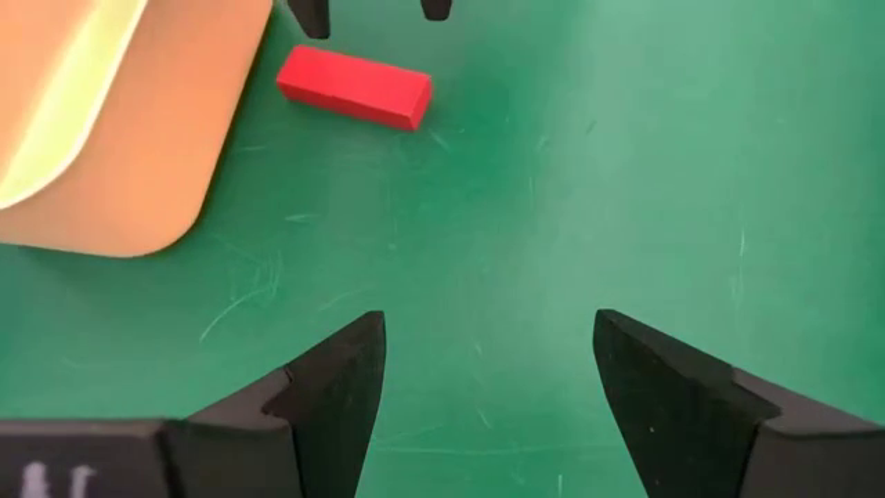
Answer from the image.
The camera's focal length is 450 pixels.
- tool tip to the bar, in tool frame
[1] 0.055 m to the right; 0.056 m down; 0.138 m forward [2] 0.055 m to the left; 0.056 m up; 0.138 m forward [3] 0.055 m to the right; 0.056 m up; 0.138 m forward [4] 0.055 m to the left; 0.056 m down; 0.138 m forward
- 2
